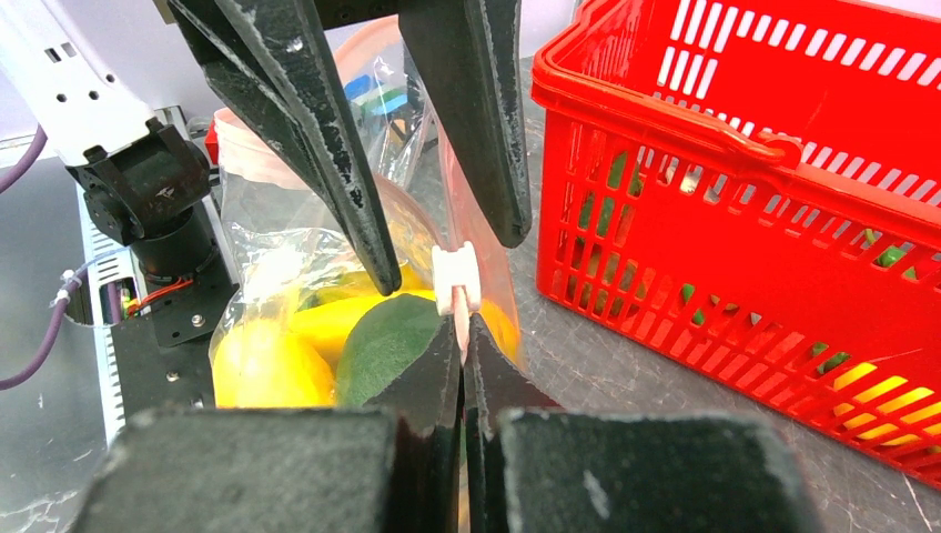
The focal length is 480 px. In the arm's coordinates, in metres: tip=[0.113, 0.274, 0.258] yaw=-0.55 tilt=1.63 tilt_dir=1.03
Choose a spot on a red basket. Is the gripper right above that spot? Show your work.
Red basket: pixel (759, 263)
Spot straight below the gripper: (463, 322)
Error right in the image ≈ 0.194 m
Error up in the image ≈ 0.120 m
Image right, in the arm's axes = (cos(yaw), sin(yaw)) = (cos(-0.55), sin(-0.55)) = (0.853, -0.523)
Image up, in the arm's axes = (-sin(yaw), cos(yaw)) = (0.523, 0.853)
Move = error right × image right + error up × image up = 0.194 × (0.853, -0.523) + 0.120 × (0.523, 0.853) = (0.228, 0.001) m
New position = tip + move = (0.113, 0.274) + (0.228, 0.001) = (0.341, 0.275) m
Distance to move = √(0.228² + 0.001²) = 0.228 m
Lined up (within 0.02 m)? 0.228 ≥ 0.02, so no
